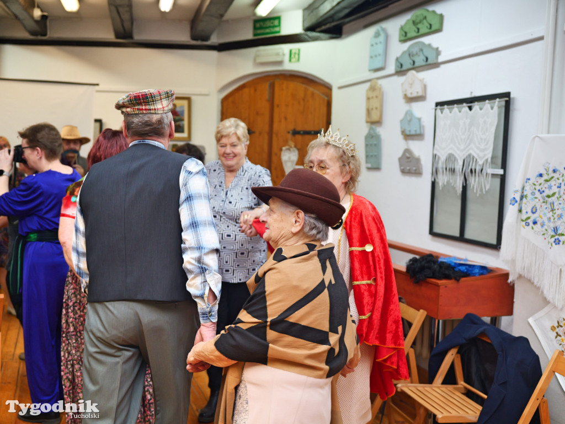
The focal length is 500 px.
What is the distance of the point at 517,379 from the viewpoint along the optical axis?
8.32 ft

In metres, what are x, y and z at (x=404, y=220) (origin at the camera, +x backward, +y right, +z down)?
(-4.89, 1.18, 0.09)

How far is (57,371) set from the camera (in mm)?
3061

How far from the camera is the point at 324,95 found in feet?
21.6

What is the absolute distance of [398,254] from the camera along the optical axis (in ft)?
15.9

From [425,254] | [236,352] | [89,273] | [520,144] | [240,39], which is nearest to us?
[236,352]

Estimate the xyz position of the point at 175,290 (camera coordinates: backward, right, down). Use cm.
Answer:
(-183, -39, 29)

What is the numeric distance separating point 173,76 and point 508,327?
606cm

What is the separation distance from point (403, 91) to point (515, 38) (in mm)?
1309

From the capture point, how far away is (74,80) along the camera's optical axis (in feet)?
25.2

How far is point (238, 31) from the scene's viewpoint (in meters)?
7.39

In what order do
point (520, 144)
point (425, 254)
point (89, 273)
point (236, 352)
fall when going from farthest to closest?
point (425, 254) > point (520, 144) > point (89, 273) > point (236, 352)

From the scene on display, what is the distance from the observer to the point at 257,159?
7.26 meters

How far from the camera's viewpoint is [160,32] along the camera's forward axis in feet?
25.1

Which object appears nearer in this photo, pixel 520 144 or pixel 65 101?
pixel 520 144

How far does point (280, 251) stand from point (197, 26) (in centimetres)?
612

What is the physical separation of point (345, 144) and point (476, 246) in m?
2.08

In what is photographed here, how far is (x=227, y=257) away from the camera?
9.69ft

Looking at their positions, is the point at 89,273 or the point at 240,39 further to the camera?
the point at 240,39

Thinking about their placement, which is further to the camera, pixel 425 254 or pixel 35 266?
pixel 425 254

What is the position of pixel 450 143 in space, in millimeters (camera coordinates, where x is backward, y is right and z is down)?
(-4129, 1375, -560)

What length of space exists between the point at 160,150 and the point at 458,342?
6.95 feet

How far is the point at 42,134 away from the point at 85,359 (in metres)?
1.59
